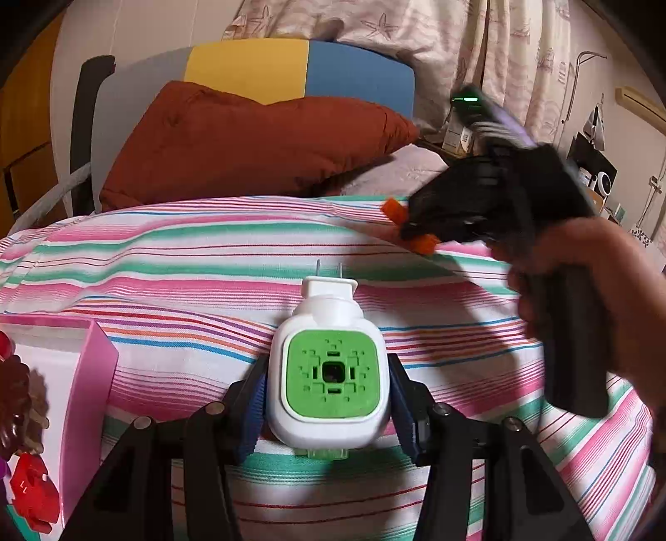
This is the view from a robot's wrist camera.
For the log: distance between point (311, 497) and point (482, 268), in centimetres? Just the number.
26.6
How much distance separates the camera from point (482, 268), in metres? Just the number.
0.246
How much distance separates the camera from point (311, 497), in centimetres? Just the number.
8.3
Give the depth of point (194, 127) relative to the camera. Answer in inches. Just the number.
11.1
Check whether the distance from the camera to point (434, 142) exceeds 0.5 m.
yes
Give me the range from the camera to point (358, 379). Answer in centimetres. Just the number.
9.3
